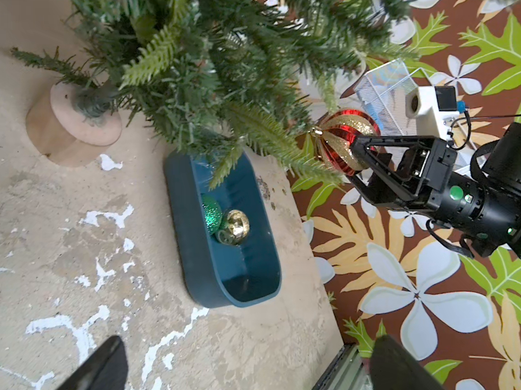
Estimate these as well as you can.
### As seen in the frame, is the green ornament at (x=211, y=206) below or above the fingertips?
Above

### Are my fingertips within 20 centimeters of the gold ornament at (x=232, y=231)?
No

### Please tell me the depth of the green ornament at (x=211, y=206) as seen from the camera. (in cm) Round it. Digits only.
41

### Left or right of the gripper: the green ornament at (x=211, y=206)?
left

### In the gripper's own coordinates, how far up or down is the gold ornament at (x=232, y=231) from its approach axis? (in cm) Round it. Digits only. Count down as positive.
18

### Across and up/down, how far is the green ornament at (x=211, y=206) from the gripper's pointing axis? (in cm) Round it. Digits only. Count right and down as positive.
-5, 13

